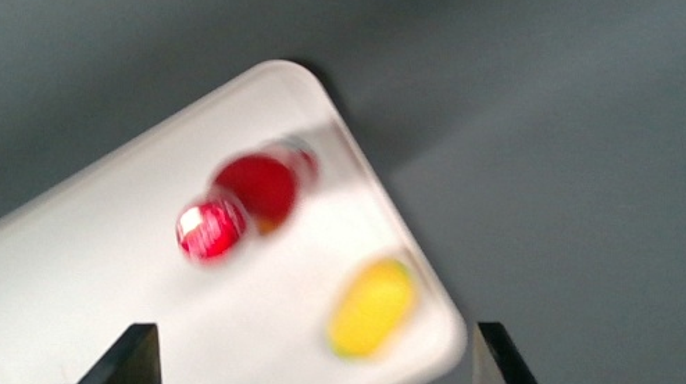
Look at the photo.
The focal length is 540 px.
Sideways move to line up with the tray at <49, 301>, please. Report lengths in mm. Roughly is fine. Count right as positive. -229
Would the hand remain short of the tray at <49, 301> following a 450 millimetres forward move along its axis? Write 1 for yes and 0 for no. 0
